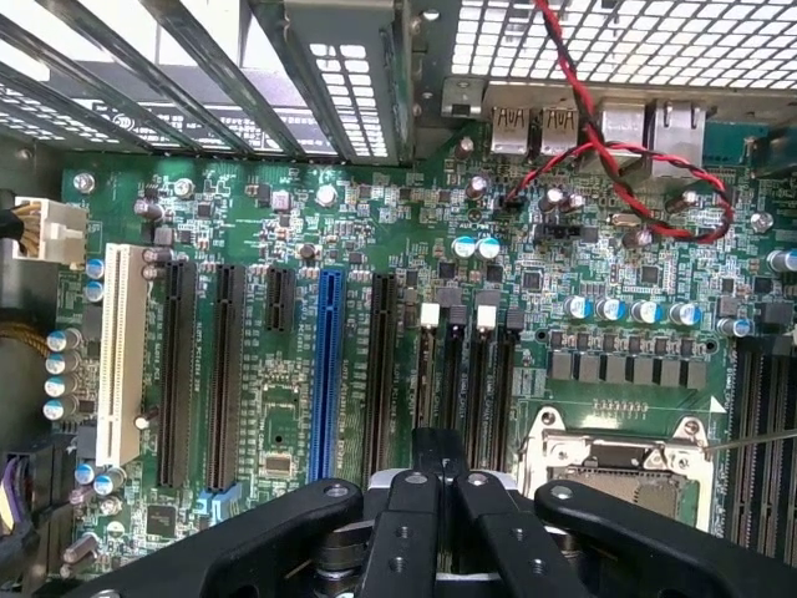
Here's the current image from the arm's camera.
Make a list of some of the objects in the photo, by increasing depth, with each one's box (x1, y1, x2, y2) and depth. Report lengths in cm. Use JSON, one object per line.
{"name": "cylindrical capacitor", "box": [664, 191, 700, 214], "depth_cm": 17.9}
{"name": "cylindrical capacitor", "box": [466, 176, 488, 199], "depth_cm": 18.2}
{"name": "cylindrical capacitor", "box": [630, 300, 661, 324], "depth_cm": 18.4}
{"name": "white pci slot", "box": [96, 243, 148, 466], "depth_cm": 18.4}
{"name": "cylindrical capacitor", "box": [595, 298, 626, 321], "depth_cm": 18.4}
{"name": "cylindrical capacitor", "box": [716, 318, 753, 338], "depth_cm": 18.5}
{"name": "cylindrical capacitor", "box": [564, 295, 592, 319], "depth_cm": 18.5}
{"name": "cylindrical capacitor", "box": [476, 237, 501, 260], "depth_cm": 18.5}
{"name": "cylindrical capacitor", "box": [767, 249, 797, 273], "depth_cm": 18.6}
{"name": "cylindrical capacitor", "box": [451, 237, 477, 259], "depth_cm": 18.6}
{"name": "black expansion slot", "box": [362, 274, 397, 483], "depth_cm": 18.8}
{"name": "cylindrical capacitor", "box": [133, 199, 164, 221], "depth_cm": 18.9}
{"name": "black ram slot", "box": [157, 262, 197, 487], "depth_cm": 19.0}
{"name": "blue expansion slot", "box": [308, 269, 345, 482], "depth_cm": 19.0}
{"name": "black expansion slot", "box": [205, 265, 247, 491], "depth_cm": 19.2}
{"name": "cylindrical capacitor", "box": [45, 351, 81, 375], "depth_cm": 19.4}
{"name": "cylindrical capacitor", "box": [42, 395, 78, 421], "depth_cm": 19.4}
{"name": "cylindrical capacitor", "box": [93, 467, 126, 496], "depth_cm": 19.5}
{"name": "cylindrical capacitor", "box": [46, 328, 82, 353], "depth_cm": 19.5}

